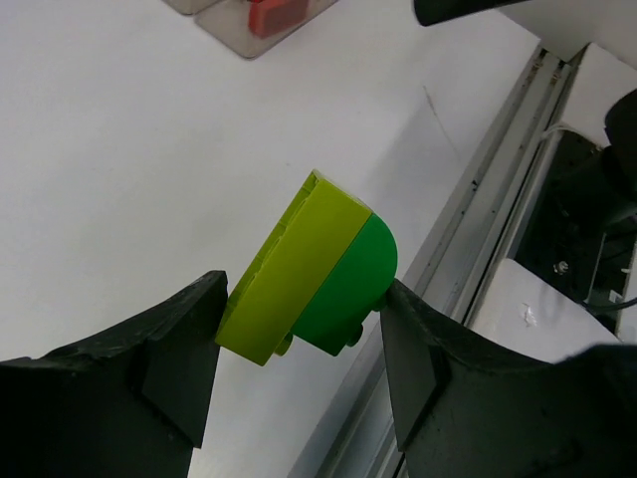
Okay, the surface at [426, 202] versus the surface at [414, 452]: which one's closer to the camera?
Answer: The surface at [414, 452] is in front.
Please report the distance between the lens and the surface at [155, 377].
Answer: Close to 9 centimeters.
How far is the surface at [155, 377] to the surface at [426, 202]?
Answer: About 31 centimeters apart.
Let me know the depth of the surface at [592, 163].
Answer: I'd say 35 centimeters.
